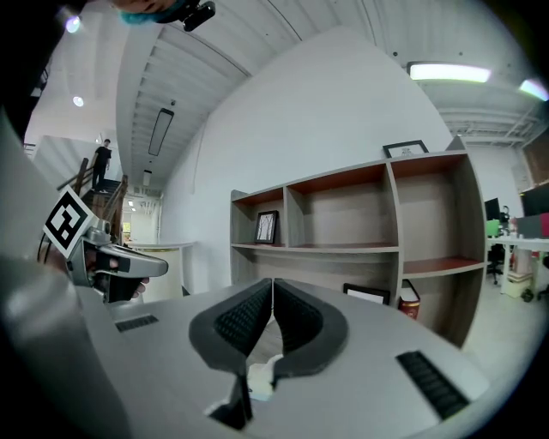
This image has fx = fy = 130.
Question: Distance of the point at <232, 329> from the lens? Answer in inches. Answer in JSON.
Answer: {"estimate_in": 2.1}

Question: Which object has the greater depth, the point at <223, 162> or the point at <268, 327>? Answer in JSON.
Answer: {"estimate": "point at <223, 162>"}

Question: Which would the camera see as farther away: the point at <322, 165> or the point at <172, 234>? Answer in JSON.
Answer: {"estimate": "point at <172, 234>"}

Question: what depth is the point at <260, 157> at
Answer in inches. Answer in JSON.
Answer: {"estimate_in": 27.9}

